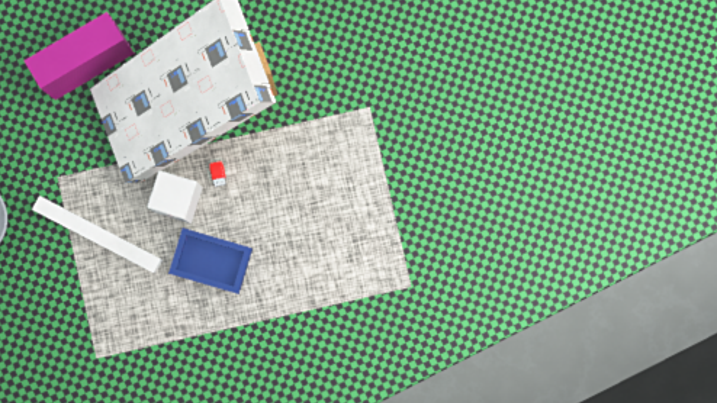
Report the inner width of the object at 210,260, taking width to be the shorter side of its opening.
4.7cm
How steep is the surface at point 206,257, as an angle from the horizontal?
0 degrees
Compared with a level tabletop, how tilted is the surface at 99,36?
0 degrees
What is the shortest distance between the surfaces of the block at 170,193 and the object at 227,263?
0.9cm
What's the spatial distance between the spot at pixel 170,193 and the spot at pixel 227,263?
11.6cm
